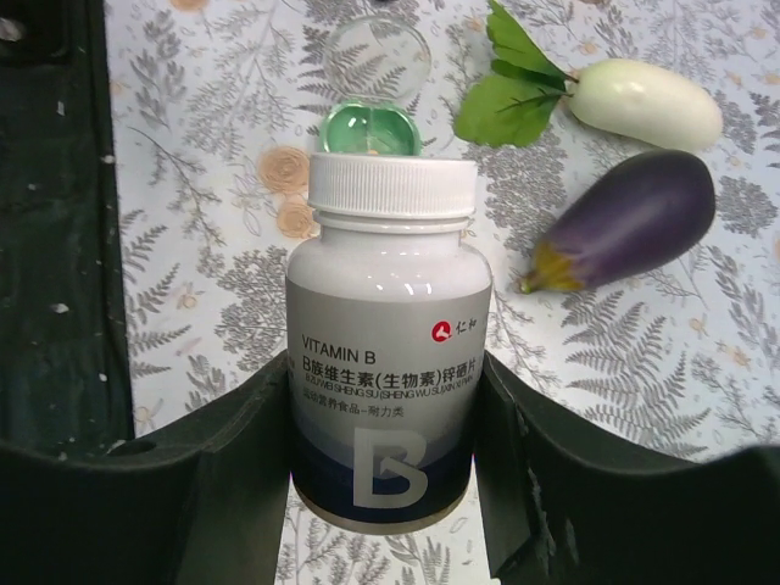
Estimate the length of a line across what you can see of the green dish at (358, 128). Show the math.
True size ≈ 7.0 cm
Edges: (322, 126), (417, 130)
Apparent size = √((417 - 322)² + (130 - 126)²) = 95 px
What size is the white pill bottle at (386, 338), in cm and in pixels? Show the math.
True size ≈ 8.6 cm
Edges: (379, 533), (394, 156)
Apparent size = √((394 - 379)² + (533 - 156)²) = 377 px
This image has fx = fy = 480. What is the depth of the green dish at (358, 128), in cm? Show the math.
Depth = focal length × true size / apparent size = 480 × 7.0 / 95 = 35.4 cm
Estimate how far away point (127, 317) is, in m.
0.297
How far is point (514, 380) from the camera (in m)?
0.114
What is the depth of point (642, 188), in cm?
31.0
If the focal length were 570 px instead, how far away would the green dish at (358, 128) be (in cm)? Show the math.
Depth = focal length × true size / apparent size = 570 × 7.0 / 95 = 42.0 cm
